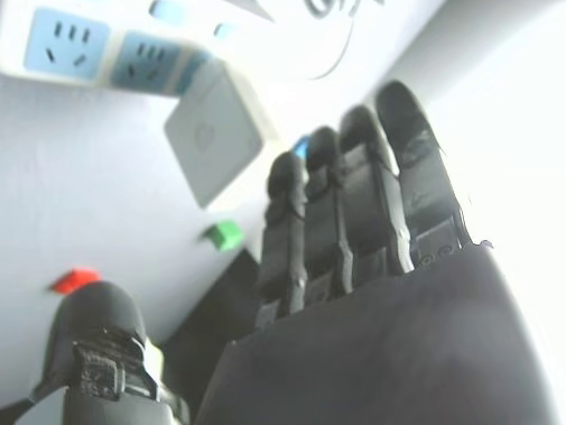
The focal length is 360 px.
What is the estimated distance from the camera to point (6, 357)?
0.439 meters

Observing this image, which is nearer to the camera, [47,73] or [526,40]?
[47,73]

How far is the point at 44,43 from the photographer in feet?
0.547

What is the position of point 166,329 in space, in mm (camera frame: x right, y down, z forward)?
(-227, 228, 715)

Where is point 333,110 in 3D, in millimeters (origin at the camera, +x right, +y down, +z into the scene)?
(59, -118, 426)

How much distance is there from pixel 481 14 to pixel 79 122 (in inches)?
16.22

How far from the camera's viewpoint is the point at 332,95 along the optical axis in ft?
1.317

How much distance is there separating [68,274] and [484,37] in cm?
51.6

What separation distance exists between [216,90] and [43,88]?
0.105 meters

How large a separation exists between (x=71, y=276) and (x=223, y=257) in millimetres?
242

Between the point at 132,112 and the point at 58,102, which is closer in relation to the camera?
the point at 58,102

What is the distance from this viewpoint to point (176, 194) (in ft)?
1.244

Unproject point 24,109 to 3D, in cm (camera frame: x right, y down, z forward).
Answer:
(-15.2, -6.0, 22.6)

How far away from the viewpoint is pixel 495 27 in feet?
1.301

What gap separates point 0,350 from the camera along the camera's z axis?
0.419 meters

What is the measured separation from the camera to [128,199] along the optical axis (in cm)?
34.4

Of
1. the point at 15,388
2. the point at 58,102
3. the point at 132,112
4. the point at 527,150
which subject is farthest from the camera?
the point at 15,388

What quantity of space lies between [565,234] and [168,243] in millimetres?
502

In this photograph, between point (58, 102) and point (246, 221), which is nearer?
point (58, 102)

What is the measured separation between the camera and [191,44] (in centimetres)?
20.7

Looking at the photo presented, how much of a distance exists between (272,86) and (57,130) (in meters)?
0.172

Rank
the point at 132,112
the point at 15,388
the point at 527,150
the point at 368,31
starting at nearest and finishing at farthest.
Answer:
the point at 132,112
the point at 368,31
the point at 527,150
the point at 15,388

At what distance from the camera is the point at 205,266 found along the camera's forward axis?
0.578 m
